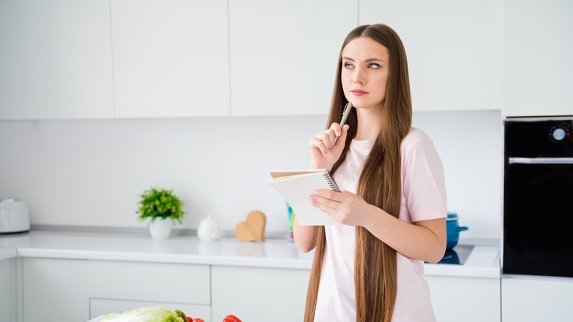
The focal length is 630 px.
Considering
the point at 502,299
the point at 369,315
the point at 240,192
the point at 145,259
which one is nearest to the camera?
the point at 369,315

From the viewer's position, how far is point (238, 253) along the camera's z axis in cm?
269

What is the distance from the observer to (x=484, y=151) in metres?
2.84

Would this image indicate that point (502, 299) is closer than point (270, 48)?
Yes

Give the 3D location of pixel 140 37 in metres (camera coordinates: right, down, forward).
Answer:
(-0.68, -0.58, 2.93)

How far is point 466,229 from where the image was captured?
8.87 feet

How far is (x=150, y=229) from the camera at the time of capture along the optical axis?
125 inches

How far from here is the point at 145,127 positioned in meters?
3.34

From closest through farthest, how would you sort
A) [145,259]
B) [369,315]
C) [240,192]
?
[369,315], [145,259], [240,192]

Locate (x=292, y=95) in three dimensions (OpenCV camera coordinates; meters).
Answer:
(0.03, -0.29, 2.75)

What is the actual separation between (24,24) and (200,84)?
1005mm

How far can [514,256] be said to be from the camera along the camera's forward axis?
2305 millimetres

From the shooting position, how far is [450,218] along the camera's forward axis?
261 centimetres

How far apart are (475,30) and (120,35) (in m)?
1.61

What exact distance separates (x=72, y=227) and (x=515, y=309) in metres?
2.35

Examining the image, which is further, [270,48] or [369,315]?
[270,48]

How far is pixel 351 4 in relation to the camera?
104 inches

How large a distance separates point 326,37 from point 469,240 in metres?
1.13

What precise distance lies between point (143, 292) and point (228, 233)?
617mm

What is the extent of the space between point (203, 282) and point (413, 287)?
1.34 m

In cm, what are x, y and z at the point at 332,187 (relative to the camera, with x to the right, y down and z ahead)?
(10, 6, 139)

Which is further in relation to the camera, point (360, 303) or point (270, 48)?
point (270, 48)

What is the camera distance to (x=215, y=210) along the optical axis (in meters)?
3.24
